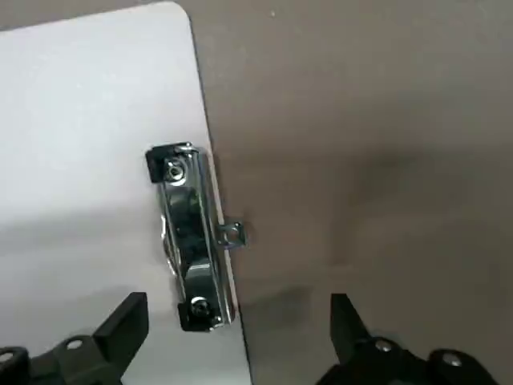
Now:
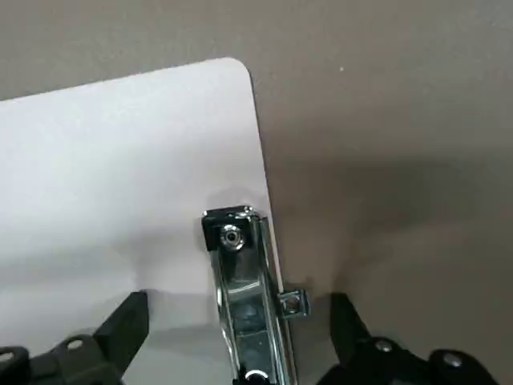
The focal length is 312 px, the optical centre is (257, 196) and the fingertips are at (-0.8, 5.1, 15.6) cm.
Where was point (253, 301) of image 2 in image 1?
[192, 223]
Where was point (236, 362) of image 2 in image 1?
[181, 288]
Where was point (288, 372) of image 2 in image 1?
[227, 300]
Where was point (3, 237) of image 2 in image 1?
out of view
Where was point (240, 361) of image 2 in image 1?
[186, 289]
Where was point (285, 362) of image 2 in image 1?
[225, 289]
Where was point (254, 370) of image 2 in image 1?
[198, 297]
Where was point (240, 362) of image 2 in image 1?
[186, 290]
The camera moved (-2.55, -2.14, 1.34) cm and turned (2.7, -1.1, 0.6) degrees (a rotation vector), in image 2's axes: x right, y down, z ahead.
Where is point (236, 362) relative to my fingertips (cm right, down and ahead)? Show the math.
Same point in image 1: (181, 288)
Lens distortion: small
Corrected for the turn = (181, 288) rotated by (-2.7, 1.1, -0.6) degrees = (187, 305)
Parallax in y = 305 − 362 = -57 px
Pixels from centre = 305 − 196 = 109 px
Depth = (focal length × move down − pixels from centre × move ahead) ÷ parallax = (312 × (-2.14) − 109 × 1.34) ÷ (-57) = (-667.68 − 146.06) ÷ (-57) = -813.74 ÷ (-57) = 14.3 cm
Right of the camera = (x − centre x) × depth ÷ focal length = (236 − 257) × 14.3 ÷ 312 = -1.0 cm
Down from the camera = (y − centre y) × depth ÷ focal length = (362 − 196) × 14.3 ÷ 312 = 7.6 cm
From the fingertips = (right, down, depth) − fingertips = (-1.0, 7.6, 14.3) − (-0.8, 5.1, 15.6) = (-0.2, 2.5, -1.3) cm
Is that point where the fingertips would close? no
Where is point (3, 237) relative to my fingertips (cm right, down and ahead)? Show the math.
Same point in image 1: out of view, so can't triangulate
Estimated depth ≈ 14.7 cm
Right of the camera = (x − centre x) × depth ÷ focal length = (3 − 257) × 14.7 ÷ 312 = -12.0 cm
Down from the camera = (y − centre y) × depth ÷ focal length = (237 − 196) × 14.7 ÷ 312 = 1.9 cm
From the fingertips = (right, down, depth) − fingertips = (-12.0, 1.9, 14.7) − (-0.8, 5.1, 15.6) = (-11.2, -3.2, -0.9) cm
Is that point where the fingertips would close? no
